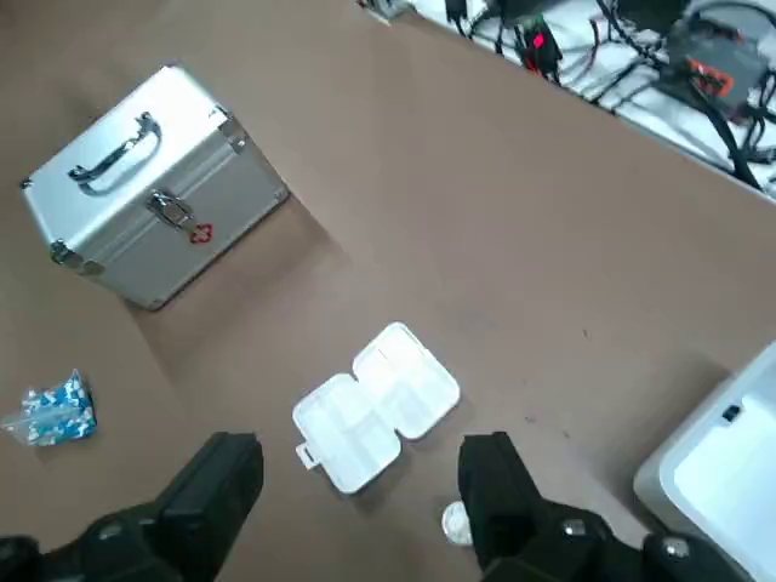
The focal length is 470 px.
From where the picture was taken, the silver carry case is about fifty centimetres away.
In the comparison between the white medicine box and the blue packet, the closer to the camera is the white medicine box.
The true width of the silver carry case is twenty-four centimetres.
